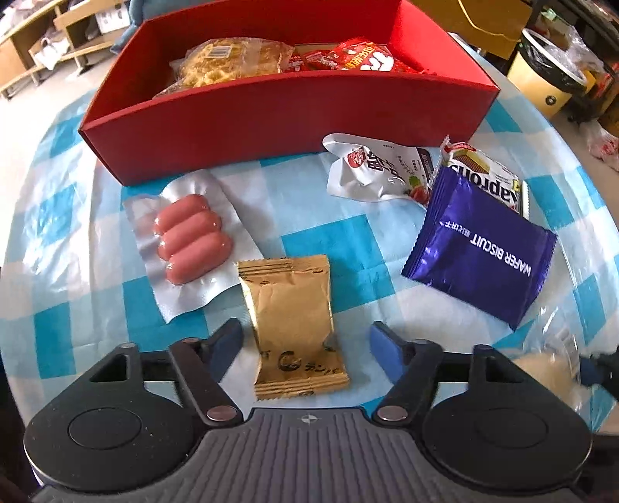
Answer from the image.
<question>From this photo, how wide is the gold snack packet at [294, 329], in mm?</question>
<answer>Just about 42 mm.</answer>
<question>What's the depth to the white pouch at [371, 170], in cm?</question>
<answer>That's 17.0 cm.</answer>
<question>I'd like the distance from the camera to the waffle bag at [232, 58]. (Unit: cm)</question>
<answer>I'd estimate 17.1 cm.</answer>
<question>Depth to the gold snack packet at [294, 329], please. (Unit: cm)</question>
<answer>About 14.9 cm.</answer>
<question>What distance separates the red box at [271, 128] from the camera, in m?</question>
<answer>Depth: 0.167 m.</answer>
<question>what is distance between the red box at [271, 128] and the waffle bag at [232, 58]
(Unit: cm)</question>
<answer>approx 7.5 cm</answer>
